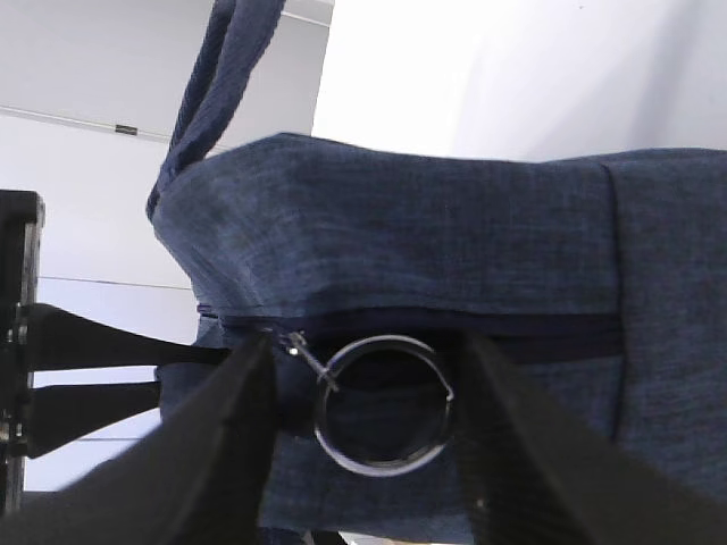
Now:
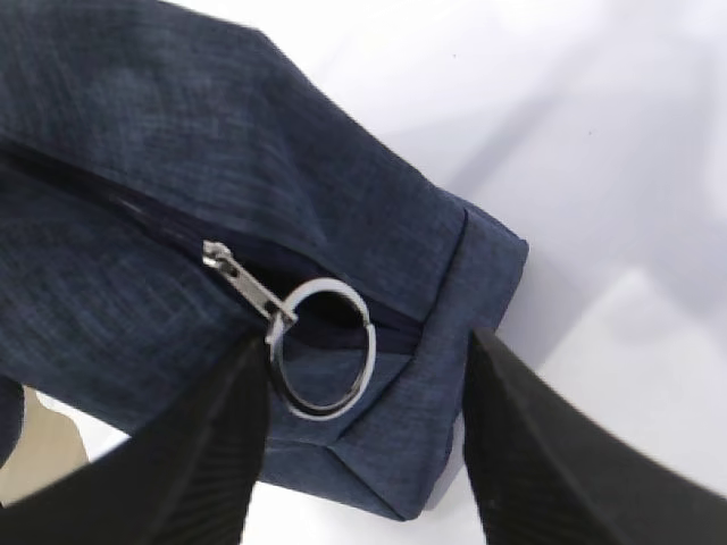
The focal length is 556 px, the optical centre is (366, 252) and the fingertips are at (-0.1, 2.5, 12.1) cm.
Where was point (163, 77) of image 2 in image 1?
[233, 215]
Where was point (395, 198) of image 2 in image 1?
[491, 201]
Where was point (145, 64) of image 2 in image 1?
[220, 212]
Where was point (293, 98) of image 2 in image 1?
[330, 169]
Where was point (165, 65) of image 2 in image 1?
[228, 205]
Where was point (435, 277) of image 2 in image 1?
[602, 257]
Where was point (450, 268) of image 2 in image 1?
[618, 239]
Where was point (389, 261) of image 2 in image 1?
[524, 268]
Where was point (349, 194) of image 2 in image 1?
[433, 225]
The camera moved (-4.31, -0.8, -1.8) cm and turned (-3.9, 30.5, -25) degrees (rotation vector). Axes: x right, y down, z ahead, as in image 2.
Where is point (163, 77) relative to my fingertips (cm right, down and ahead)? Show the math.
Same point in image 1: (233, 215)
Lens distortion: small
Corrected for the turn = (233, 215) rotated by (3.9, -30.5, 25) degrees = (-107, 8)
Parallax in x = -107 - 163 = -270 px
Pixels from centre = -107 - 366 = -473 px
Depth = (focal length * move right - pixels from centre * move ahead) / parallax = (556 * (-4.31) - (-473) * (-1.8)) / (-270) = (-2396.36 - 851.4) / (-270) = -3247.76 / (-270) = 12.0 cm
Right of the camera = (x - centre x) * depth / focal length = (163 - 366) * 12.0 / 556 = -4.4 cm
Down from the camera = (y - centre y) * depth / focal length = (77 - 252) * 12.0 / 556 = -3.8 cm
From the fingertips = (right, down, depth) - fingertips = (-4.4, -3.8, 12.0) - (-0.1, 2.5, 12.1) = (-4.3, -6.3, -0.1) cm
Would the fingertips close on that exact spot? no
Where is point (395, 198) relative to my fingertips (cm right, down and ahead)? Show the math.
Same point in image 1: (491, 201)
Lens distortion: small
Corrected for the turn = (491, 201) rotated by (3.9, -30.5, 25) degrees = (216, 155)
Parallax in x = 216 - 395 = -179 px
Pixels from centre = 216 - 366 = -150 px
Depth = (focal length * move right - pixels from centre * move ahead) / parallax = (556 * (-4.31) - (-150) * (-1.8)) / (-179) = (-2396.36 - 270) / (-179) = -2666.36 / (-179) = 14.9 cm
Right of the camera = (x - centre x) * depth / focal length = (395 - 366) * 14.9 / 556 = 0.8 cm
Down from the camera = (y - centre y) * depth / focal length = (198 - 252) * 14.9 / 556 = -1.4 cm
From the fingertips = (right, down, depth) - fingertips = (0.8, -1.4, 14.9) - (-0.1, 2.5, 12.1) = (0.9, -3.9, 2.8) cm
Would the fingertips close on that exact spot? no
